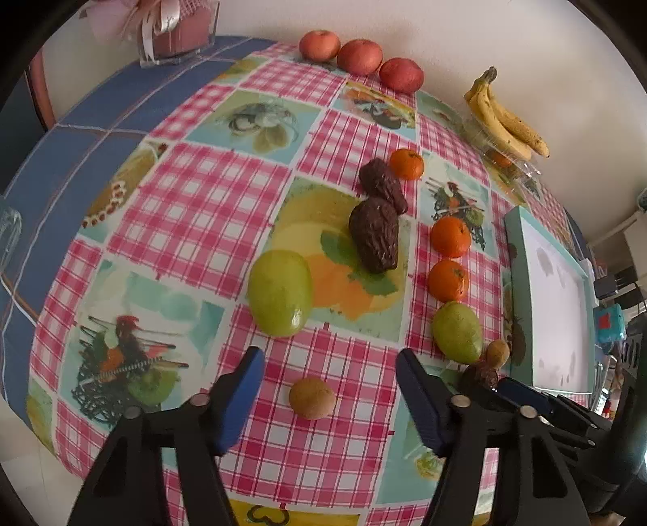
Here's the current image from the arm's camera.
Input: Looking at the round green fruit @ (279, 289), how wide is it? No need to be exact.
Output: 4 centimetres
